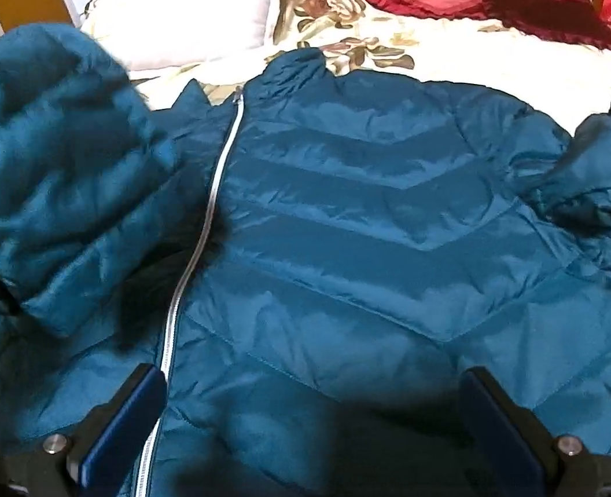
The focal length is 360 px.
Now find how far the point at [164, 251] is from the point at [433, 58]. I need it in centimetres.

approx 44.6 centimeters

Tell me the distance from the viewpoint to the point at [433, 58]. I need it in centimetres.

It's about 44.0 centimeters away.

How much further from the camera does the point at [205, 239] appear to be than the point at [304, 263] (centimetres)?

4.4 centimeters farther.

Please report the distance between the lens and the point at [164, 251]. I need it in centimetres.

Looks like 24.5 centimeters.

